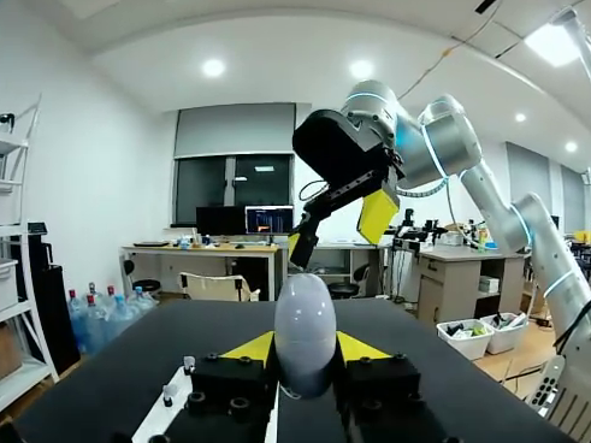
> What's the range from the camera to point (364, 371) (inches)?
roughly 2.9 in
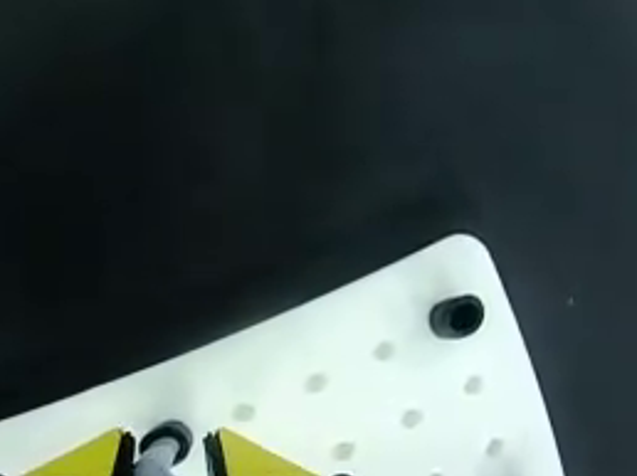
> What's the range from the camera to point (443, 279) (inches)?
roughly 5.4 in
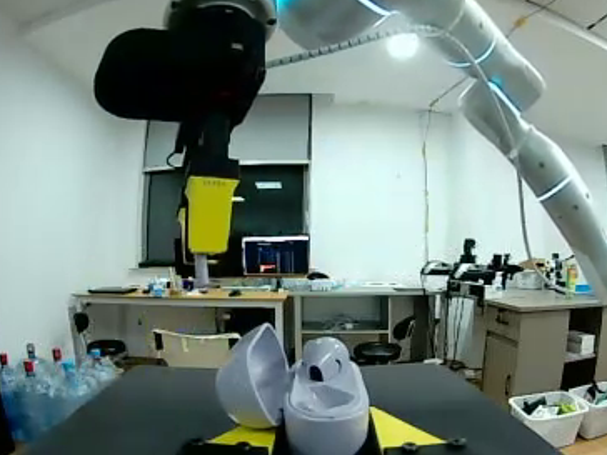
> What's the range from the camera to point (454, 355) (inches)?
roughly 98.3 in
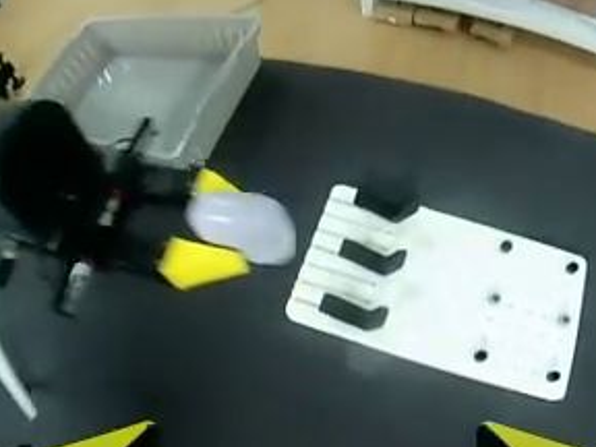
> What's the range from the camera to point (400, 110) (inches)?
roughly 20.9 in
